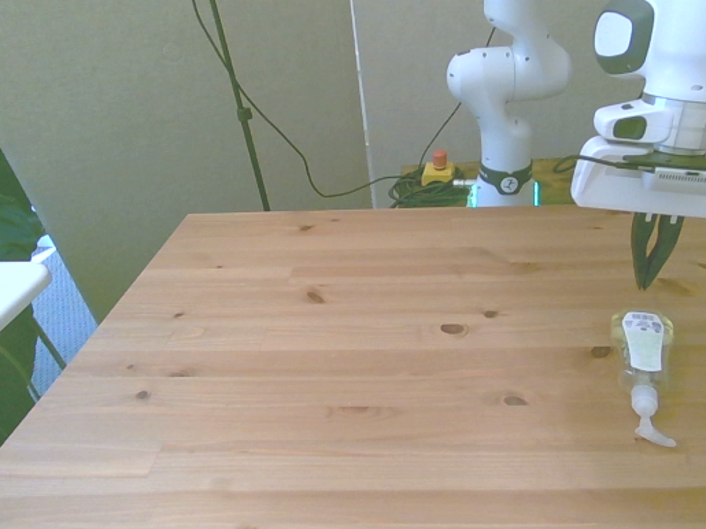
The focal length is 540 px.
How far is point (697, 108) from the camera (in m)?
0.514
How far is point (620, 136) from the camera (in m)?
0.545
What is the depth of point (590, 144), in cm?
57.2
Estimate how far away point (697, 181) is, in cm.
56.7
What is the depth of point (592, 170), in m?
0.575
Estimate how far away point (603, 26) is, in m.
0.589
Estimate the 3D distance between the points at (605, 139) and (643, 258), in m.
0.153
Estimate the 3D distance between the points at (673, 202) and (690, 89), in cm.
12.1
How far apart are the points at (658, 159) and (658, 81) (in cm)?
7.8
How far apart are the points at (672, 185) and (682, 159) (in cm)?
3.4
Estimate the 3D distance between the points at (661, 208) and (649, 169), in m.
0.046
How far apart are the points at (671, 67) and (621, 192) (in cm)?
13.2
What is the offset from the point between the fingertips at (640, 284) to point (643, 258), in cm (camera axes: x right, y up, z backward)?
-0.7, 3.1, 2.5
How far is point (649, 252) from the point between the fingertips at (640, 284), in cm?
4.7
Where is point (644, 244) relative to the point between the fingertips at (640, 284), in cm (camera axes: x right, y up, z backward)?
-0.8, 4.7, 3.2
